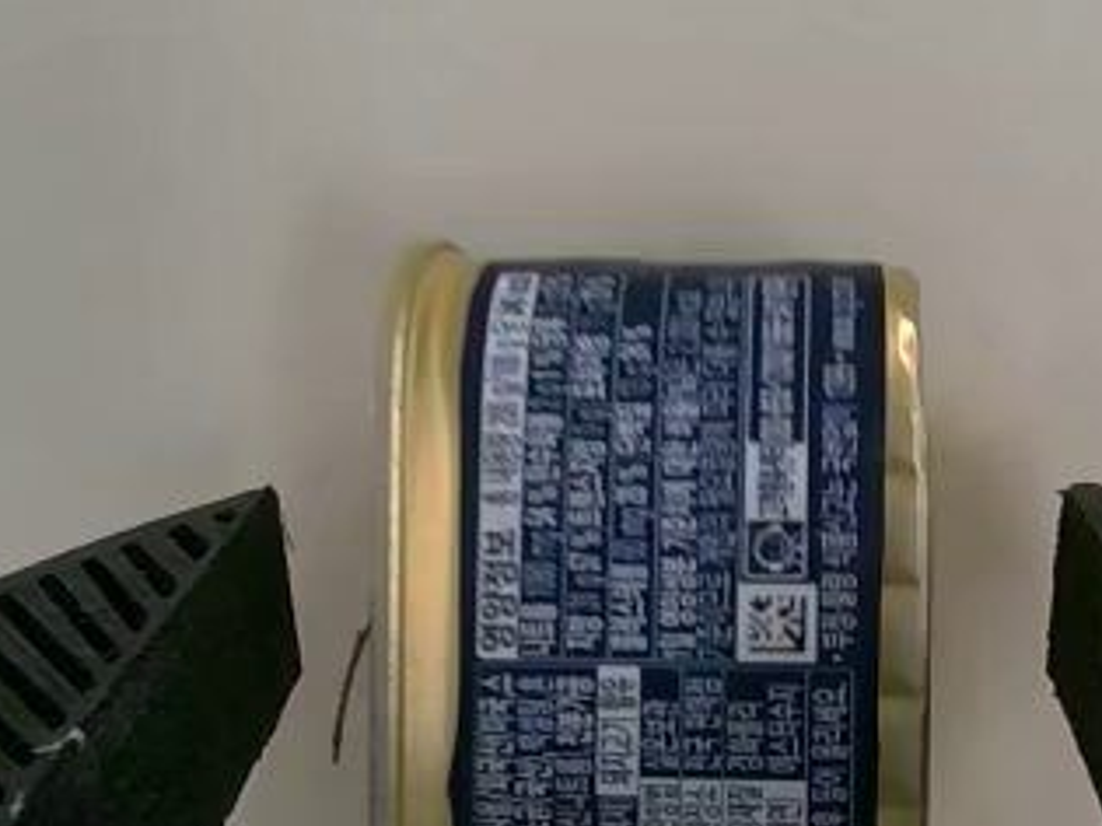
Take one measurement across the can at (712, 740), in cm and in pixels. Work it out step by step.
Real size ≈ 5.3 cm
Opposite edges: (386, 740), (925, 740)
Size in pixels = 925 − 386 = 539 px
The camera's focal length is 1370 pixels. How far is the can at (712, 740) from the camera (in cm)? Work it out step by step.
Depth = focal length × real size ÷ size in pixels = 1370 × 5.3 ÷ 539 = 13.5 cm
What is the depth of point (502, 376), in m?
0.137
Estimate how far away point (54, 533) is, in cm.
19.8
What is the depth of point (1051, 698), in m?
0.185
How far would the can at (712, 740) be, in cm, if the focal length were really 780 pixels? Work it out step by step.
Depth = focal length × real size ÷ size in pixels = 780 × 5.3 ÷ 539 = 7.7 cm
